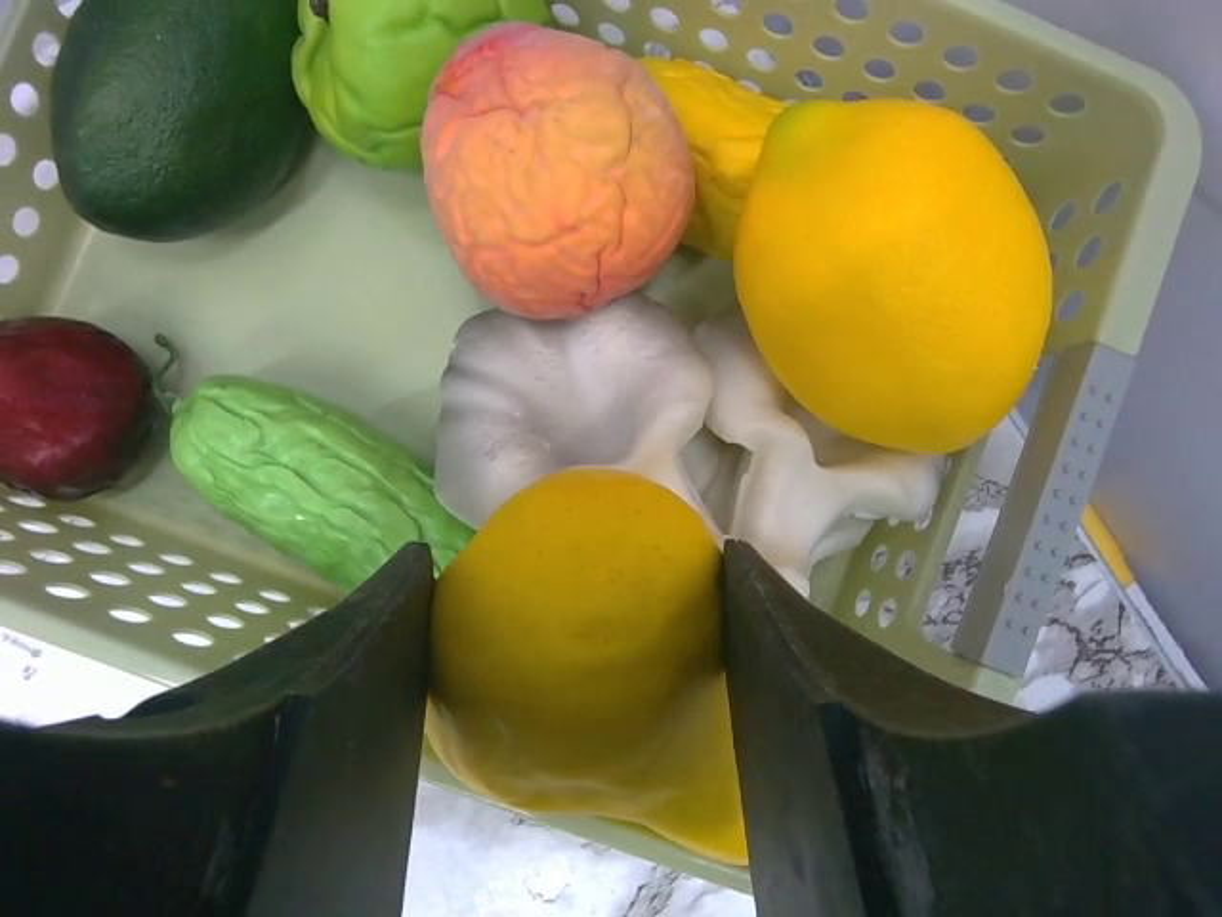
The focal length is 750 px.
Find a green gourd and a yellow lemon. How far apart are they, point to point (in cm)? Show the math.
Green gourd: at (291, 467), depth ≈ 20.2 cm
Yellow lemon: at (892, 268), depth ≈ 14.9 cm
Difference in the image plane ≈ 14.8 cm
Depth difference = 20.2 - 14.9 = 5.3 cm
Straight-line distance = sqrt(difference in the image plane^2 + depth difference^2) = sqrt(14.8^2 + 5.3^2) = 15.7 cm
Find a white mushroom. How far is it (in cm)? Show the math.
Location: (608, 390)
Edges: (442, 409), (705, 409)
Apparent size = 705 - 442 = 263 px
Actual size ≈ 6.8 cm
Distance = focal length * actual size / apparent size = 750 * 6.8 / 263 = 19.4 cm
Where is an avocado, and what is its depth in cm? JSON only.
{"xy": [180, 119], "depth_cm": 19.4}
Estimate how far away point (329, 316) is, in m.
0.241
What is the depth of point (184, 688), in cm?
8.1
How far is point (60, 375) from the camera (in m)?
0.198
